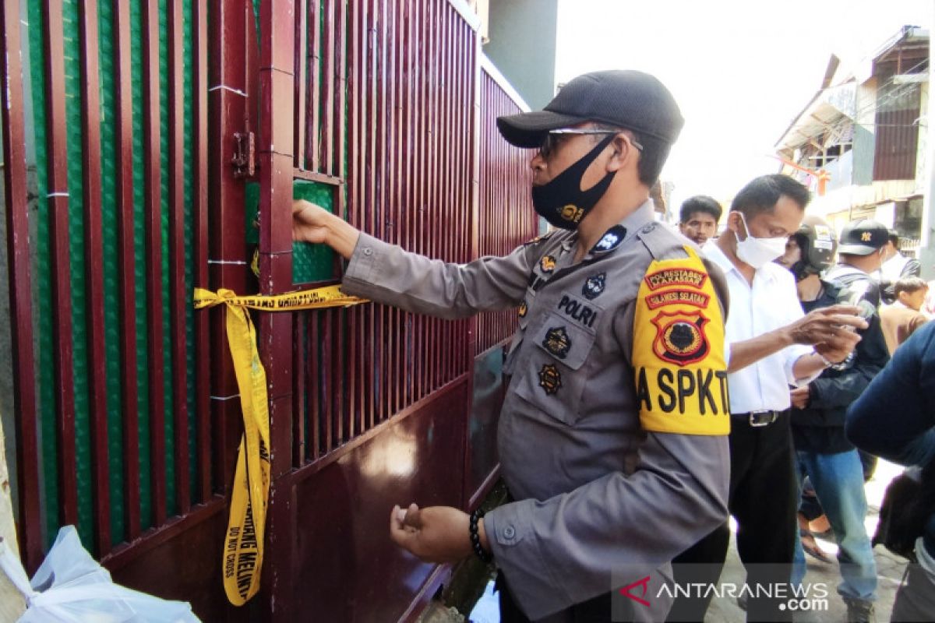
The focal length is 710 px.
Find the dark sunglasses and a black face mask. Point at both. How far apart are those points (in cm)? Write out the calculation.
Dark sunglasses: pixel (562, 131), depth ~ 102.5 cm
Black face mask: pixel (570, 192), depth ~ 103.9 cm
Gap in the image plane ~ 8.7 cm
Depth gap = 103.9 - 102.5 = 1.4 cm
Distance = sqrt(gap in the image plane**2 + depth gap**2) = sqrt(8.7**2 + 1.4**2) = 8.8 cm
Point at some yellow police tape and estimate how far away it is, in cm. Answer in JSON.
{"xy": [253, 429], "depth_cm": 103.5}
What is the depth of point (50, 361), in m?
0.809
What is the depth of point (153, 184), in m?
0.891
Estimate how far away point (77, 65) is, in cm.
81.3
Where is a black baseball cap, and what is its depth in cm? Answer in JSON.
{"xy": [601, 107], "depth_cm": 99.6}
